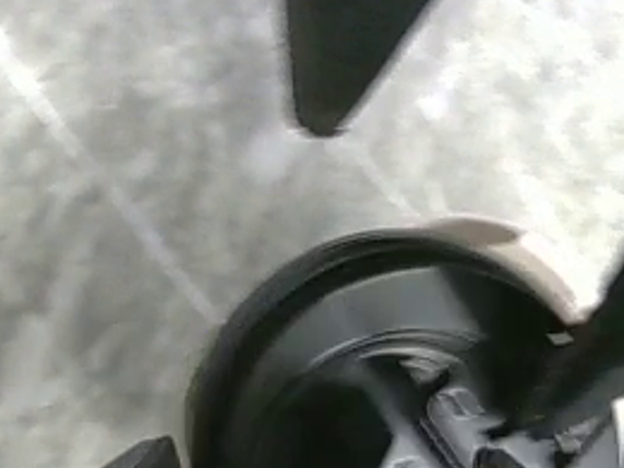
* **point (x=25, y=402) depth estimate:** 25.8 cm
* **point (x=277, y=399) depth estimate:** 16.5 cm
* **point (x=255, y=392) depth estimate:** 16.4 cm
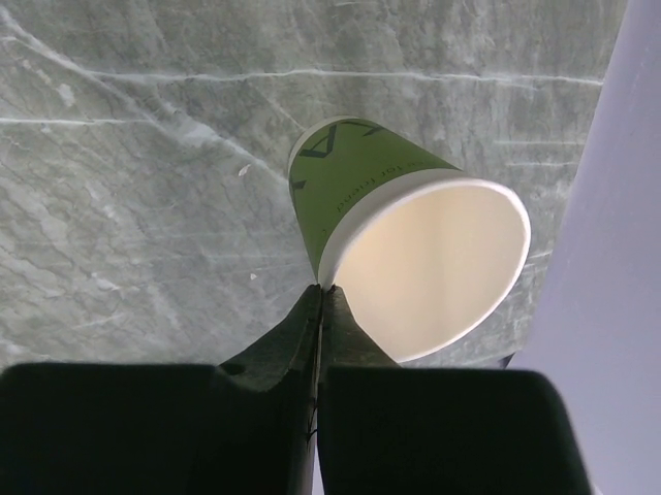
* **point (x=324, y=228) depth estimate:** 15.1 cm
* **point (x=133, y=209) depth estimate:** 21.0 cm
* **point (x=451, y=28) depth estimate:** 21.6 cm
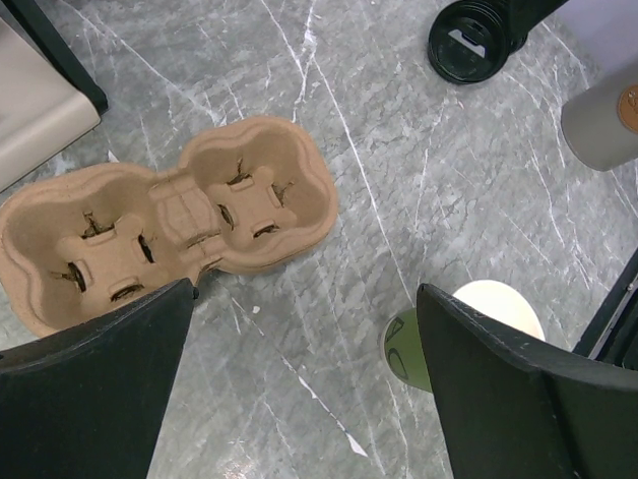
* **point (x=196, y=267) depth estimate:** 25.5 cm
* **point (x=68, y=385) depth estimate:** 7.6 cm
* **point (x=286, y=63) depth estimate:** 39.6 cm
